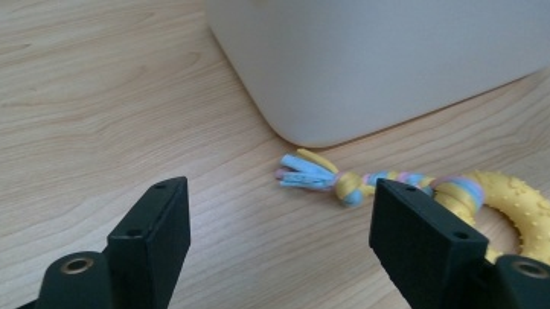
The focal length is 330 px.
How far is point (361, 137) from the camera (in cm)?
22.2
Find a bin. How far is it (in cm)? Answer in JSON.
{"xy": [384, 61], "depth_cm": 15.7}
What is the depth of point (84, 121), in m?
0.219
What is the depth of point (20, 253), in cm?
17.4
